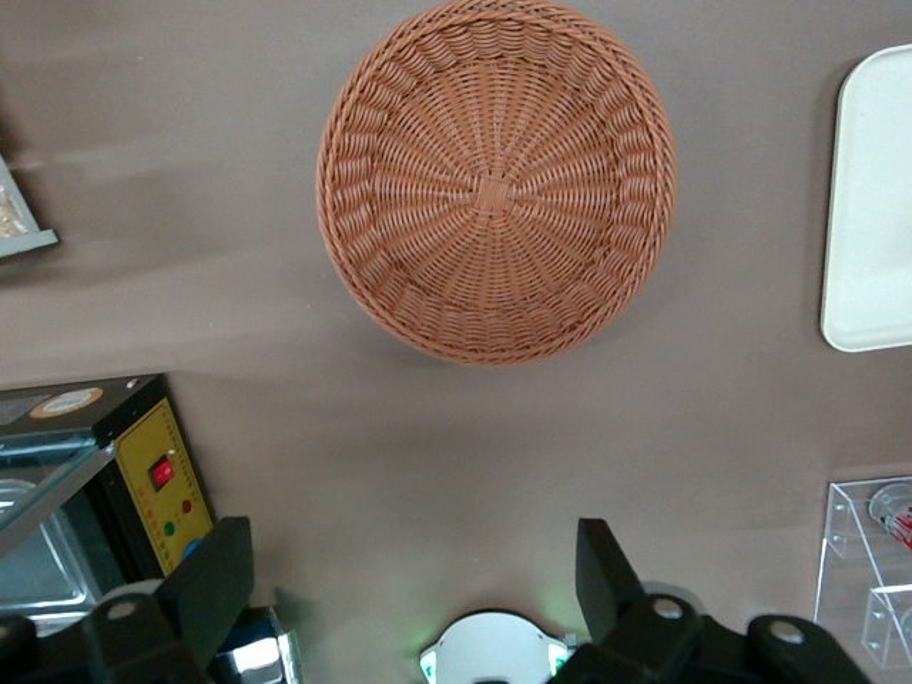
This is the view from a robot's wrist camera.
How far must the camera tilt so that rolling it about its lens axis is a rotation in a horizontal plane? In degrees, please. 21
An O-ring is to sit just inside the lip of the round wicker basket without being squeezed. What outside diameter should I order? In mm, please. 273
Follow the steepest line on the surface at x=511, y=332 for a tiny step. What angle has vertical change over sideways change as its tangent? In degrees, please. 50
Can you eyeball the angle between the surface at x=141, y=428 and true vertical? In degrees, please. 2
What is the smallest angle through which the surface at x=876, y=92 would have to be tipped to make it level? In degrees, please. 0
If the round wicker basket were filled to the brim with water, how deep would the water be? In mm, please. 46
